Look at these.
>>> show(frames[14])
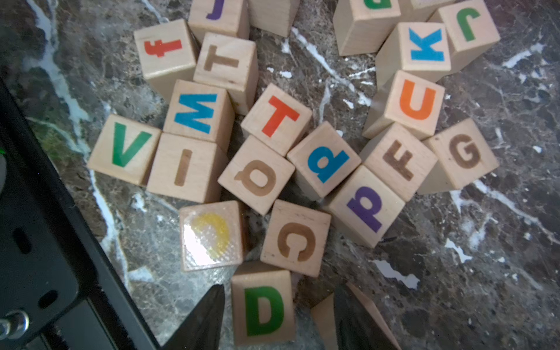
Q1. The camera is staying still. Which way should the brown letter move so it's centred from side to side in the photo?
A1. left

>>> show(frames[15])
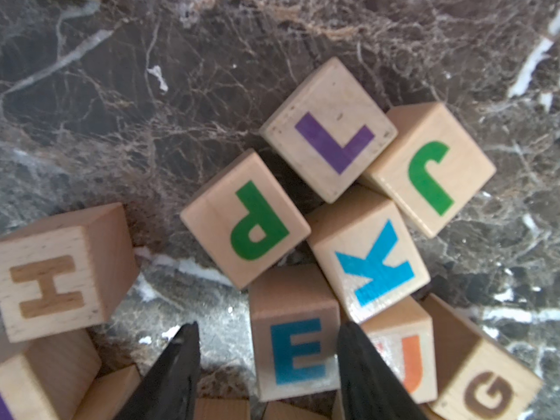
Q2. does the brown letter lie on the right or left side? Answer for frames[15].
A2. left

